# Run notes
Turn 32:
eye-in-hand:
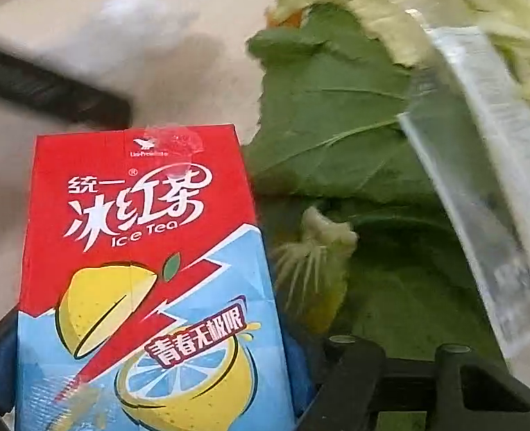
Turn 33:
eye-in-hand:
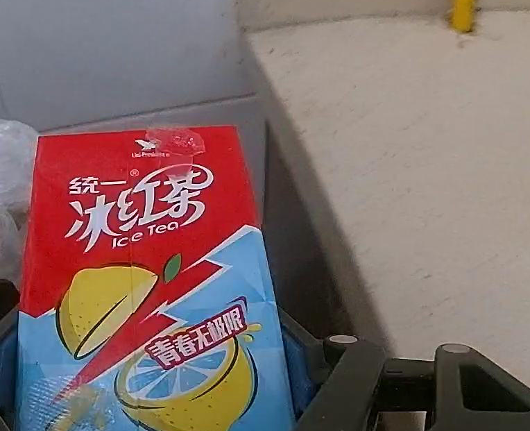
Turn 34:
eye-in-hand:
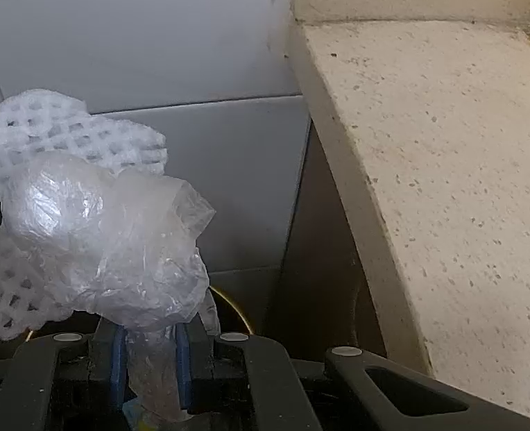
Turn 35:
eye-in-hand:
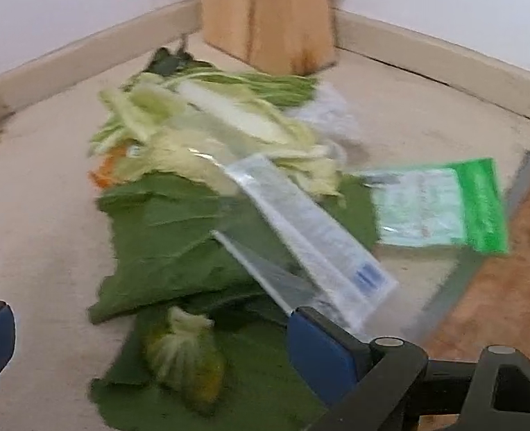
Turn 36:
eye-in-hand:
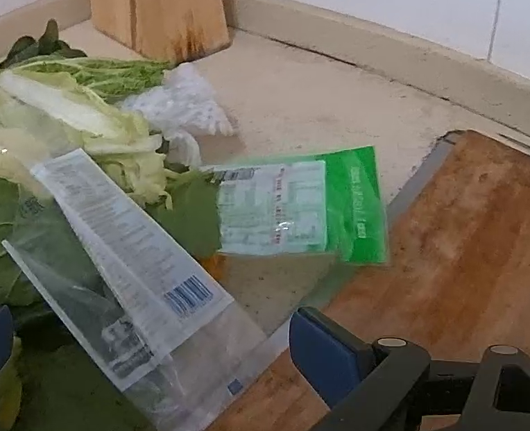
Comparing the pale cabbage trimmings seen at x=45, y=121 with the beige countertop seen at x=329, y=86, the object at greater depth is the beige countertop.
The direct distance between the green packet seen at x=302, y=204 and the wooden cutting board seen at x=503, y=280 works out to 113mm.
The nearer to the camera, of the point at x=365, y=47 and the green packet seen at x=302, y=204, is the green packet seen at x=302, y=204.
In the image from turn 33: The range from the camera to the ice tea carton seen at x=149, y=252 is 123mm.
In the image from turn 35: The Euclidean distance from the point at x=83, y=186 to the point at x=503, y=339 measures 320mm.
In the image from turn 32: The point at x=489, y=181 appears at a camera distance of 162mm.
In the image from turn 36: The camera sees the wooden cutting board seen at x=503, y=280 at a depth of 245mm.
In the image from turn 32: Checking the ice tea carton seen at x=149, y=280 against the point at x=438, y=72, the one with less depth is the ice tea carton seen at x=149, y=280.
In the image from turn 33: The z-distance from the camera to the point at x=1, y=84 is 378mm.
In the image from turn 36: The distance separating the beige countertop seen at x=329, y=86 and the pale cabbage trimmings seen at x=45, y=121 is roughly 258mm.
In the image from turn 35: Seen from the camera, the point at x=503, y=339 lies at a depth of 250mm.
